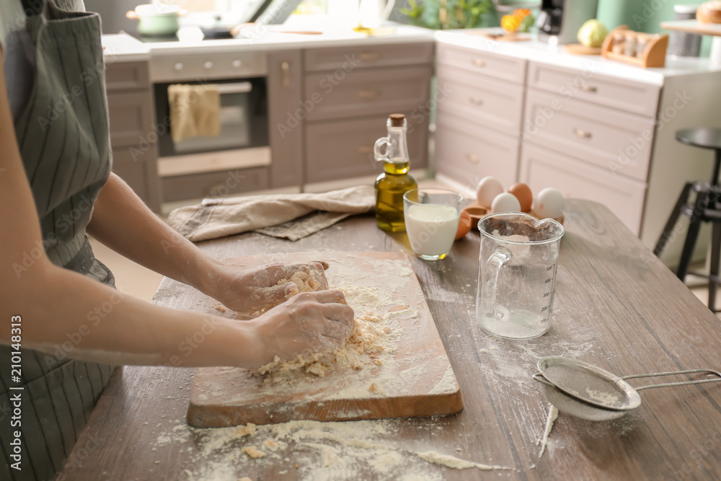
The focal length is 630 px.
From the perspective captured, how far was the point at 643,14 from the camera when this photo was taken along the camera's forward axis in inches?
127

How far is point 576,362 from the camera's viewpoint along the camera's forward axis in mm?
791

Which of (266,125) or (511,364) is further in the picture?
(266,125)

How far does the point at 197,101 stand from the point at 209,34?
423 mm

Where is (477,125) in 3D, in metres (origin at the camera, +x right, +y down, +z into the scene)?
(0.66, -0.65, 3.55)

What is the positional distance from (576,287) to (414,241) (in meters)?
0.30

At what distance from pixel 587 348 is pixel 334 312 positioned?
36 centimetres

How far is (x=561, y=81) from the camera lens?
2.92 meters

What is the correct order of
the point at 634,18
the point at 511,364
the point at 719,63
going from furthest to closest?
the point at 634,18, the point at 719,63, the point at 511,364

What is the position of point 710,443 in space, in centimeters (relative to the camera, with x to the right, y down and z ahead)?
(39, 22, 69)

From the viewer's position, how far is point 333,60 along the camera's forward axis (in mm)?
3432

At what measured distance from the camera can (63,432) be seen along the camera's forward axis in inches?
32.8

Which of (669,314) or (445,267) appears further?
(445,267)

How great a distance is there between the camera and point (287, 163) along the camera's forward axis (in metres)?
3.56

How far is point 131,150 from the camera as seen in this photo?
312 cm

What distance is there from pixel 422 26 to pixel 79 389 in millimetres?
3714

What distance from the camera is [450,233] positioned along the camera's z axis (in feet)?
3.76

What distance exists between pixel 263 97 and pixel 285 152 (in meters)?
0.33

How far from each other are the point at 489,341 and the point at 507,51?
8.59 ft

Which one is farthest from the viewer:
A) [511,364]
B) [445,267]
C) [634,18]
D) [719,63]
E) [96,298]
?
[634,18]

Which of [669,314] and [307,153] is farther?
[307,153]

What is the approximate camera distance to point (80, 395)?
0.84 m

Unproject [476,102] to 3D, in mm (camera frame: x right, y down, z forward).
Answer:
(650, -769, 3502)
